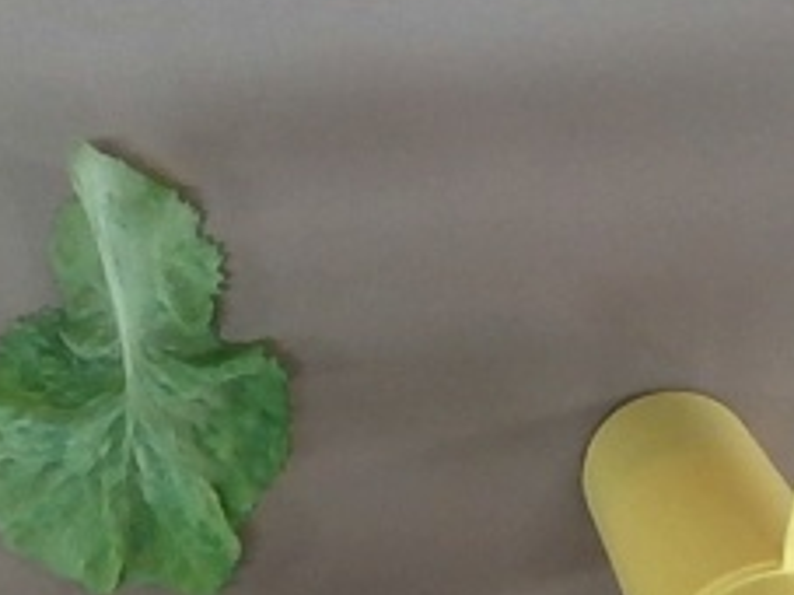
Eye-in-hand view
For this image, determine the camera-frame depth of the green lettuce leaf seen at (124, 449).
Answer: 49 cm
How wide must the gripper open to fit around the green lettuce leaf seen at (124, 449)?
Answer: 11 cm
